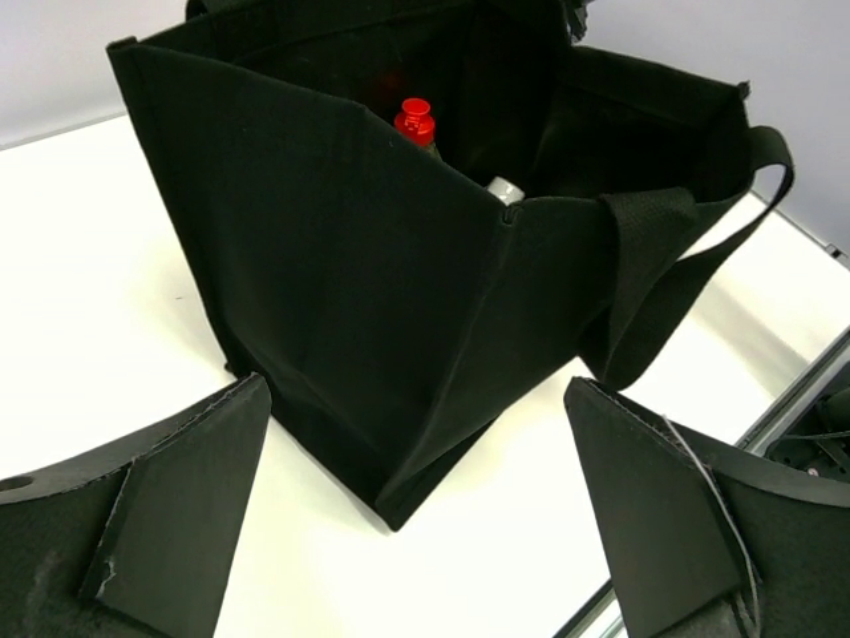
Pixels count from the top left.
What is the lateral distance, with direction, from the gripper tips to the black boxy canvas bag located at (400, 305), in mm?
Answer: 11 mm to the left, roughly.
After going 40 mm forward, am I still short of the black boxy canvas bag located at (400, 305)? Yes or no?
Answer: Yes.
